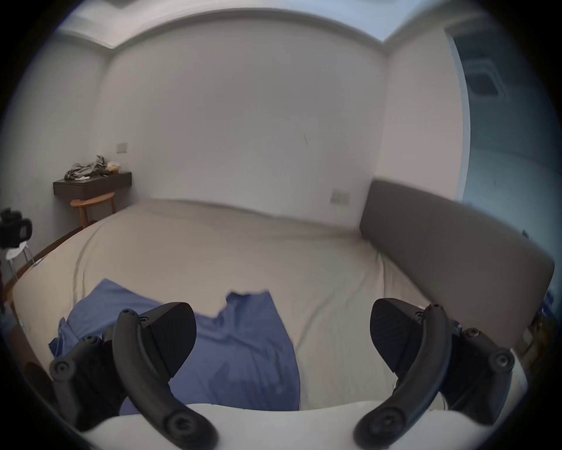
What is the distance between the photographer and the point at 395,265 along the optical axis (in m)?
0.889

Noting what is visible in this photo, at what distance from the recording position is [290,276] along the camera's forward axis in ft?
2.227

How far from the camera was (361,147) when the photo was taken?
1.229 meters

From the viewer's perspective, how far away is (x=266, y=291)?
0.568 meters

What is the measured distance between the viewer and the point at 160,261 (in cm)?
56.6

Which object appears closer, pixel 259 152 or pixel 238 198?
pixel 259 152

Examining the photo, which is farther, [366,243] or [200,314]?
[366,243]

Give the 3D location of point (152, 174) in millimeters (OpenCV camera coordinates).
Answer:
(-1197, -471, 1201)

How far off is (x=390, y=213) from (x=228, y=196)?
126.3cm

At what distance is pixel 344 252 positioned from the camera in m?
0.963

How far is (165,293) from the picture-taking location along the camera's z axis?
0.433 m

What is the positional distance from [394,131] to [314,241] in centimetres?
114.5

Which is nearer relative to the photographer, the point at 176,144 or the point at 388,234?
the point at 388,234

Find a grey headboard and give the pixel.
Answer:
[450,244]

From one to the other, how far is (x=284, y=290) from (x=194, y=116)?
143.4 centimetres

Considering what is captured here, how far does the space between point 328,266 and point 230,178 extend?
1.001m

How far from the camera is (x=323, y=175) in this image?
4.307 ft

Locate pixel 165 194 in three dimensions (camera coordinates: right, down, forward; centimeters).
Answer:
(-106.0, -28.3, 128.0)
